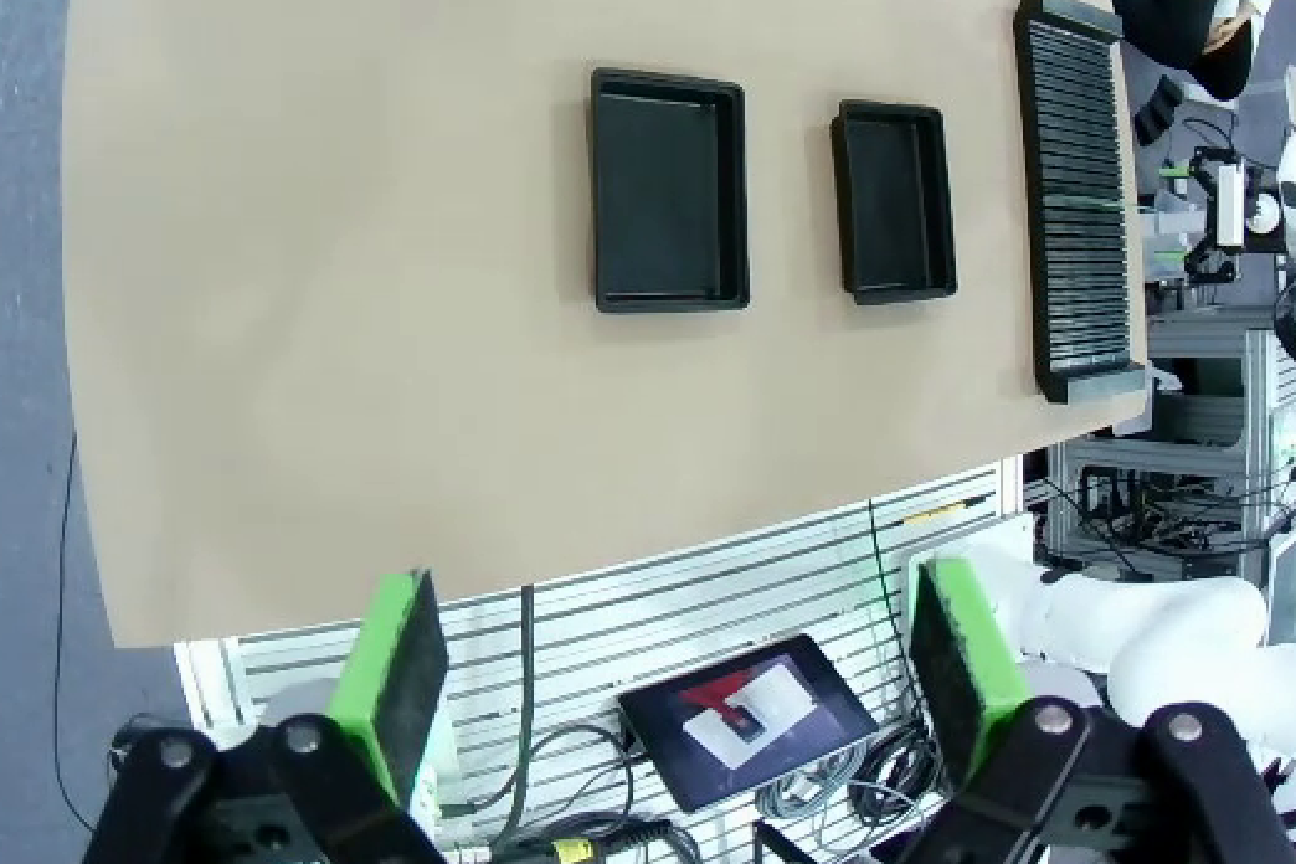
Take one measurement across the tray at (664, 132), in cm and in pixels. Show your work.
Physical size ≈ 12.6 cm
Edges: (594, 192), (743, 188)
Apparent size = √((743 − 594)² + (192 − 188)²) = 149 px
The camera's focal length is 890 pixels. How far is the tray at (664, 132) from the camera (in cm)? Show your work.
Depth = focal length × physical size ÷ apparent size = 890 × 12.6 ÷ 149 = 75.3 cm
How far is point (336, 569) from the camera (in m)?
0.590
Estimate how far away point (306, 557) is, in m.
0.578
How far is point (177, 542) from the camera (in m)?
0.531
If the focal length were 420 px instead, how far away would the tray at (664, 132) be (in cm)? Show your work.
Depth = focal length × physical size ÷ apparent size = 420 × 12.6 ÷ 149 = 35.5 cm
